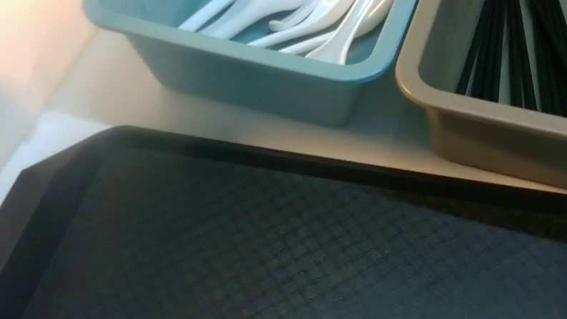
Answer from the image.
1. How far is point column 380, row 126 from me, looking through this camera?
503 millimeters, roughly.
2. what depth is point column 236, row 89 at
Close to 494 millimeters.
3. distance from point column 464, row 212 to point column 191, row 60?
Somewhere around 222 millimeters.
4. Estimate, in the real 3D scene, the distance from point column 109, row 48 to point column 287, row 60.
Somewhere around 204 millimeters.
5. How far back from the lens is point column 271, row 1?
567 millimeters from the camera.
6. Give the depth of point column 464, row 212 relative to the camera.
Its depth is about 447 millimeters.
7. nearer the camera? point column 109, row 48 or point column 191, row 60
Going with point column 191, row 60.
